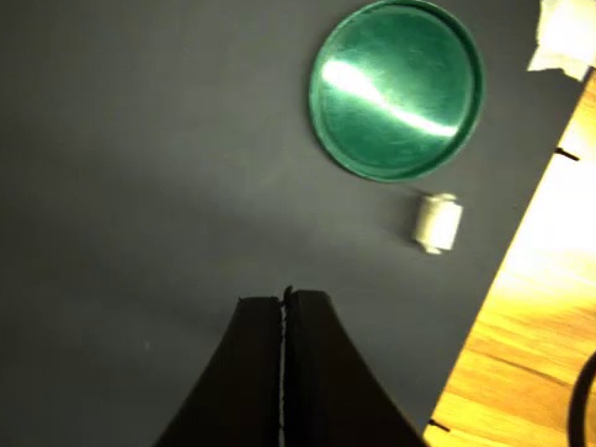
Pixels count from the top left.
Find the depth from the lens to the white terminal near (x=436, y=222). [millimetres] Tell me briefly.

The white terminal near (x=436, y=222) sits about 327 mm away.

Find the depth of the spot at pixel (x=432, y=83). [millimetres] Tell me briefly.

The spot at pixel (x=432, y=83) sits about 328 mm away.

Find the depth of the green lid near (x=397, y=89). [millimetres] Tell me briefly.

The green lid near (x=397, y=89) sits about 326 mm away.

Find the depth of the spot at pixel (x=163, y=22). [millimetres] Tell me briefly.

The spot at pixel (x=163, y=22) sits about 305 mm away.

